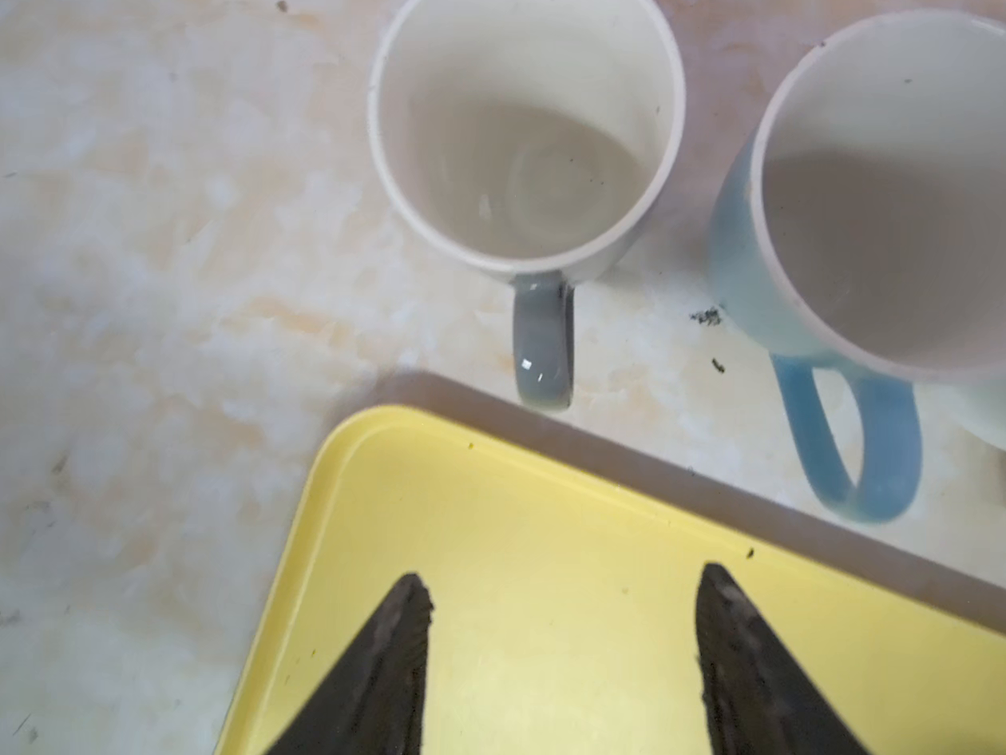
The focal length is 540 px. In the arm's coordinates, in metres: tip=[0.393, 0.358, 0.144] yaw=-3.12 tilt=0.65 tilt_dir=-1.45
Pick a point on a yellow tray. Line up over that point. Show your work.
Yellow tray: pixel (557, 563)
Going straight down, the gripper lands at: (588, 492)
Offset right in the picture: about -0.013 m
Offset up in the picture: about -0.026 m
Picture right, in the arm's axes = (cos(yaw), sin(yaw)) = (cos(-3.12), sin(-3.12)) = (-1.000, -0.022)
Picture up, in the arm's axes = (-sin(yaw), cos(yaw)) = (0.022, -1.000)
Move = offset right * picture right + offset up * picture up = -0.013 * (-1.000, -0.022) + (-0.026) * (0.022, -1.000) = (0.012, 0.026) m
Goal = tip + move = (0.393, 0.358) + (0.012, 0.026) = (0.405, 0.384) m
Distance to move = sqrt(0.012^2 + 0.026^2) = 0.029 m
Lined up before the move (within 0.02 m)? 0.029 >= 0.02, so no
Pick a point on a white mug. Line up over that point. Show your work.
White mug: pixel (520, 24)
Going straight down, the gripper lands at: (588, 492)
Offset right in the picture: about -0.017 m
Offset up in the picture: about 0.134 m
Picture right, in the arm's axes = (cos(yaw), sin(yaw)) = (cos(-3.12), sin(-3.12)) = (-1.000, -0.022)
Picture up, in the arm's axes = (-sin(yaw), cos(yaw)) = (0.022, -1.000)
Move = offset right * picture right + offset up * picture up = -0.017 * (-1.000, -0.022) + 0.134 * (0.022, -1.000) = (0.020, -0.134) m
Goal = tip + move = (0.393, 0.358) + (0.020, -0.134) = (0.413, 0.224) m
Distance to move = sqrt(0.020^2 + (-0.134)^2) = 0.135 m
Lined up before the move (within 0.02 m)? 0.135 >= 0.02, so no
